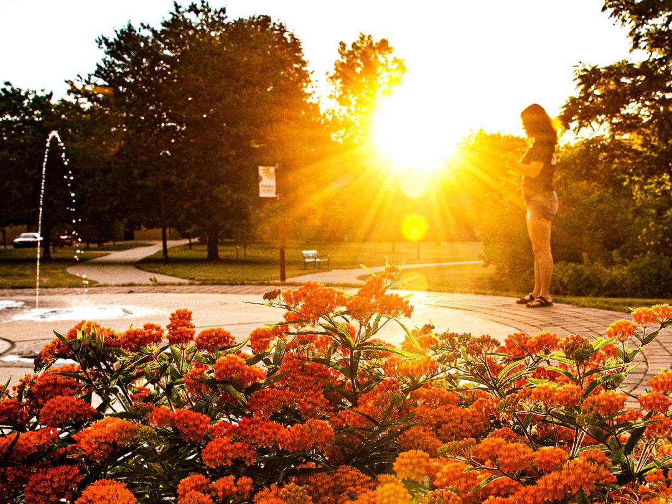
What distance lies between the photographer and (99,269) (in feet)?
79.0

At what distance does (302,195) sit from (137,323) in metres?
23.0

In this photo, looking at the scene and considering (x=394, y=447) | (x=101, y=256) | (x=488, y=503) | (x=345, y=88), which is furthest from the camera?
(x=345, y=88)

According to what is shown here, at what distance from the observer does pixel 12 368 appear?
4.88m

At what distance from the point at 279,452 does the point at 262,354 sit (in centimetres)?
38

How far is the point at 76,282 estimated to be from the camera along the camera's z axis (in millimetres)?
15787

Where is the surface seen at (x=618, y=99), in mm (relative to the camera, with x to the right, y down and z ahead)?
(7379, -3994, 17121)

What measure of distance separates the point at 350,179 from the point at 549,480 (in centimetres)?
3319

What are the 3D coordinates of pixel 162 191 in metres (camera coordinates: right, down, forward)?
(-6.77, -2.40, 27.83)

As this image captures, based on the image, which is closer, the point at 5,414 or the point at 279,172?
the point at 5,414

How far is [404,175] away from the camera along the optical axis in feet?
174

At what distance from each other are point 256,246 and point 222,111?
28280mm

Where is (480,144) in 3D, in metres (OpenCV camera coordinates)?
(10.93, -8.17, 50.70)

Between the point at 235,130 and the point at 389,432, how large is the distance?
26695 millimetres

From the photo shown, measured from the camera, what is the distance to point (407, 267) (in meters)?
25.8

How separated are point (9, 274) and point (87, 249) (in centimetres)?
3229

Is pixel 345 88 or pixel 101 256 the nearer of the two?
pixel 101 256

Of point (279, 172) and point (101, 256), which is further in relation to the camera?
point (101, 256)

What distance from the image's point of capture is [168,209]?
28.4m

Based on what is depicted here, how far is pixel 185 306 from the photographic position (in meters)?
8.68

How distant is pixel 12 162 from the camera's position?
32070 mm

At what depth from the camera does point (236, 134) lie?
91.5 ft

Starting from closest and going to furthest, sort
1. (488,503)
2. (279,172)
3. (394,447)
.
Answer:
(488,503) < (394,447) < (279,172)
